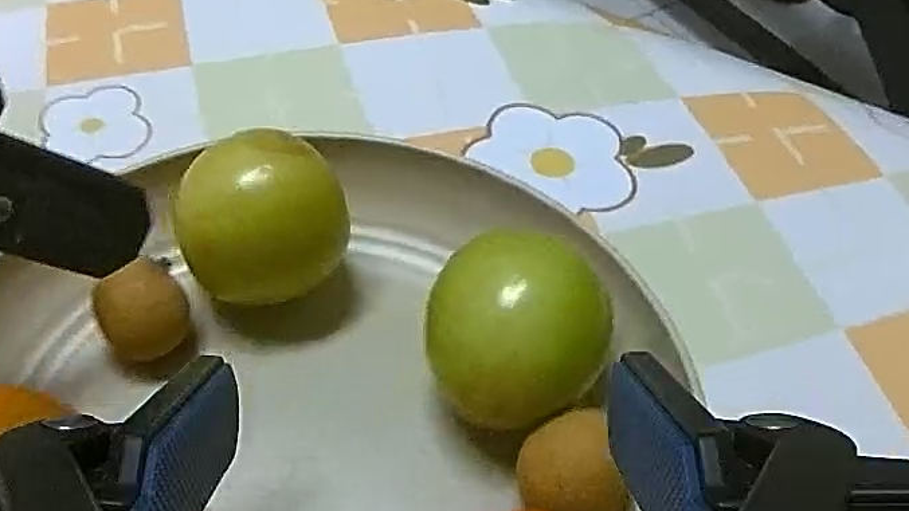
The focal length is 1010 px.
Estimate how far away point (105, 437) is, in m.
0.10
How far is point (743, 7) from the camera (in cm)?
124.8
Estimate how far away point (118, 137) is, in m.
0.33
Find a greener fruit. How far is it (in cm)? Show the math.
Location: (516, 326)
Opposite edges: (465, 242), (563, 411)
Apparent size = sqrt((563 - 465)^2 + (411 - 242)^2) = 195 px
Real size: about 4.8 cm
Distance = focal length * real size / apparent size = 1010 * 4.8 / 195 = 24.9 cm
